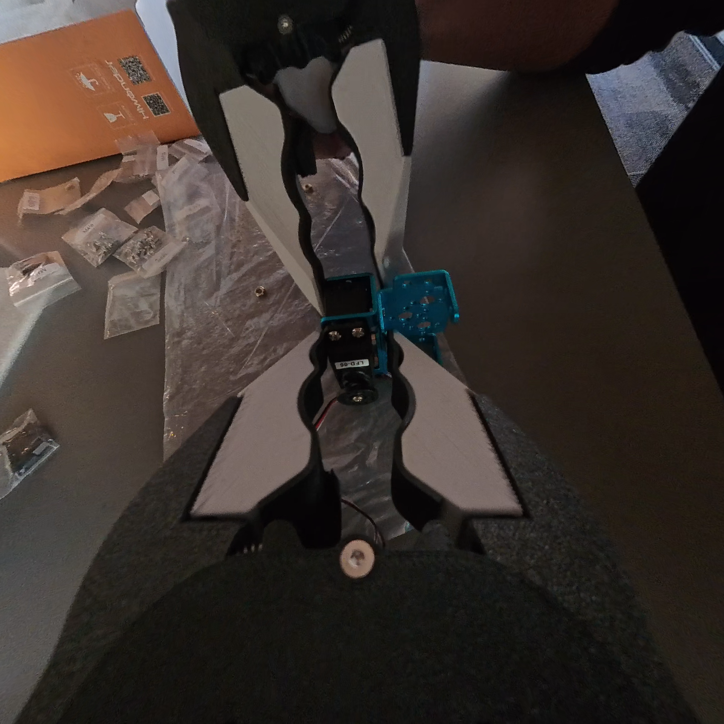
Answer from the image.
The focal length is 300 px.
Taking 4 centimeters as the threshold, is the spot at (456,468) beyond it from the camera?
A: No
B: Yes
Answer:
B
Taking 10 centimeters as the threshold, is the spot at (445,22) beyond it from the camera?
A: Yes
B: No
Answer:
A
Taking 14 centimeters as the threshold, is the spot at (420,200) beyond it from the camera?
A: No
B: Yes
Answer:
B
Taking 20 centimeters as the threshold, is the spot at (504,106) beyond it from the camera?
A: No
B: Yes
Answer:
B
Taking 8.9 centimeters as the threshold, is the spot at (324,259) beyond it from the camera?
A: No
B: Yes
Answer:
B
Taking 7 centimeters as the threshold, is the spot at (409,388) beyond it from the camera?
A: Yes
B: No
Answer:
A
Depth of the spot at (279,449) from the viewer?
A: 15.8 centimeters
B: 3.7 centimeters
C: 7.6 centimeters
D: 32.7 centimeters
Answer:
C
